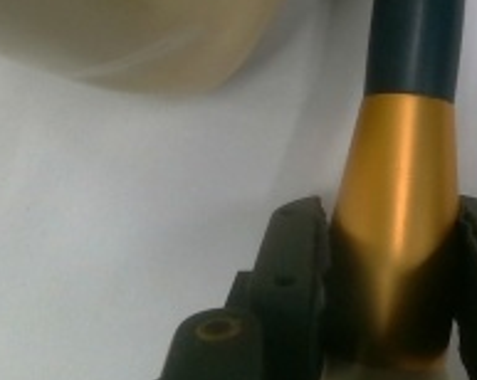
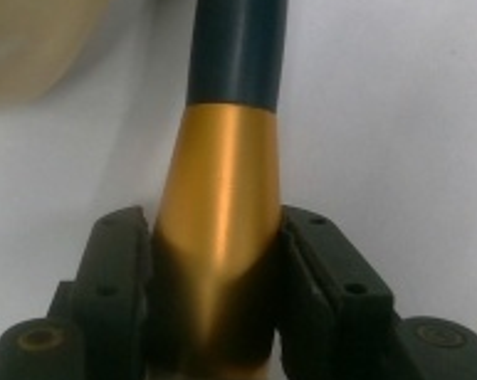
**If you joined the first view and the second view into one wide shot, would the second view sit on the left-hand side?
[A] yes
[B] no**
[B]

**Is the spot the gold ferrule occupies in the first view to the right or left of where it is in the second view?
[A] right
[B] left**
[A]

